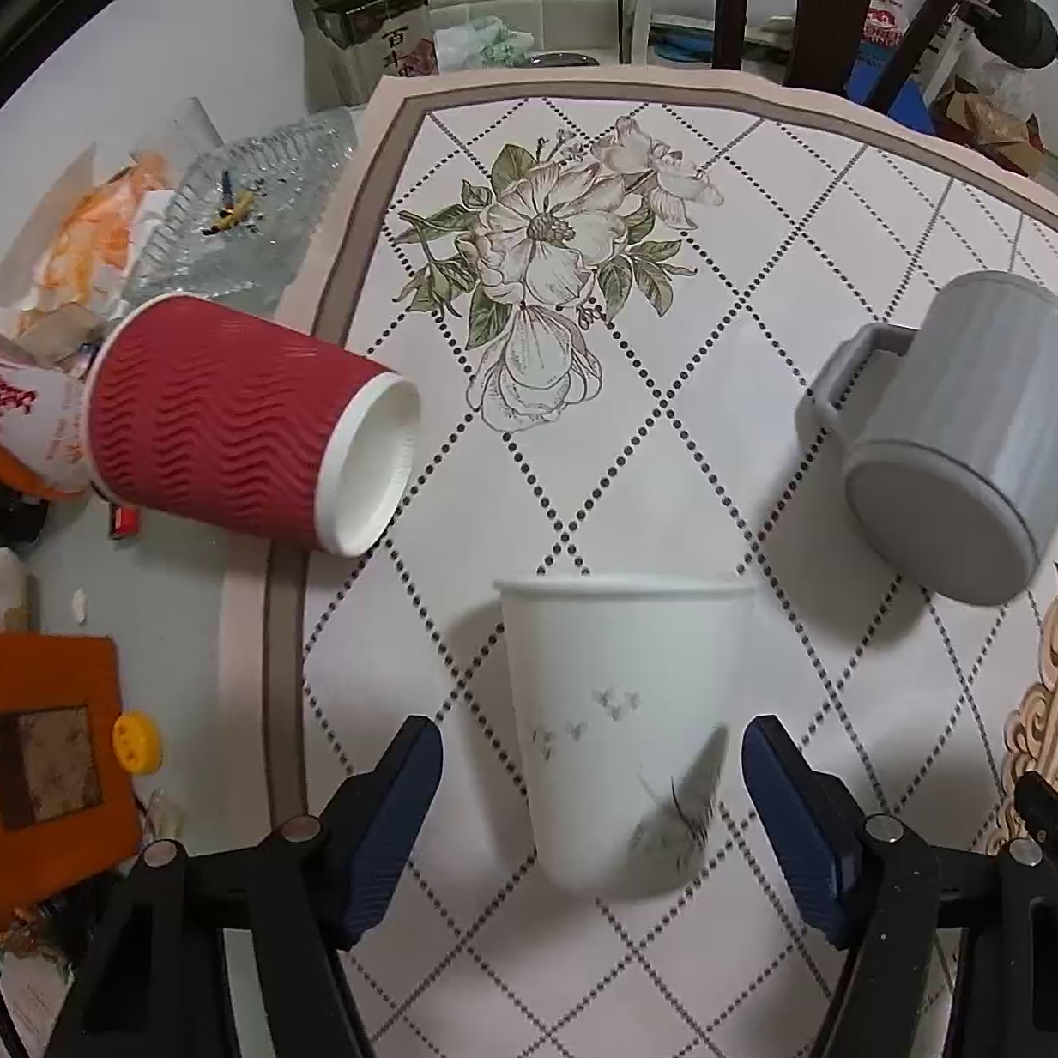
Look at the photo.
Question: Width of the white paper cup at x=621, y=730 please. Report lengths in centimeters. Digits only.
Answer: 5.3

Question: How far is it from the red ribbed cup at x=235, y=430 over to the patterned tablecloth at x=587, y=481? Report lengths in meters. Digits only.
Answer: 0.120

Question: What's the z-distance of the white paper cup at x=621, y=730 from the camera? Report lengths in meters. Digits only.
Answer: 0.116

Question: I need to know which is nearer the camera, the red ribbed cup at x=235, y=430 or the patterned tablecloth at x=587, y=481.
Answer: red ribbed cup

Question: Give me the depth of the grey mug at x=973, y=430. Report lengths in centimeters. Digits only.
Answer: 11.4

